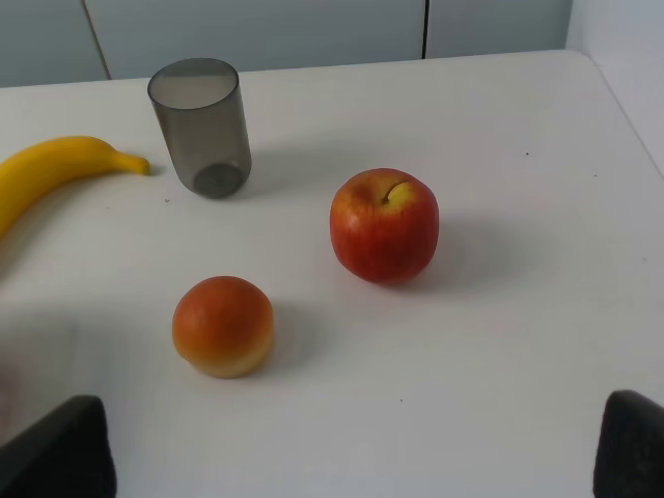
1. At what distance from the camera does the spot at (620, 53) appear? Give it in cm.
63.2 centimetres.
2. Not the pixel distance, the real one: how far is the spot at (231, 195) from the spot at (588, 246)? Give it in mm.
303 millimetres
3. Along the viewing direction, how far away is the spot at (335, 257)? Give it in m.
About 0.508 metres from the camera.
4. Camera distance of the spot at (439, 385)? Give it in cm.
Its depth is about 43.1 centimetres.
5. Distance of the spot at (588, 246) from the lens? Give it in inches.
20.1 inches from the camera.
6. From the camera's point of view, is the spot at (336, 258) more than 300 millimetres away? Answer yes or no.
Yes.
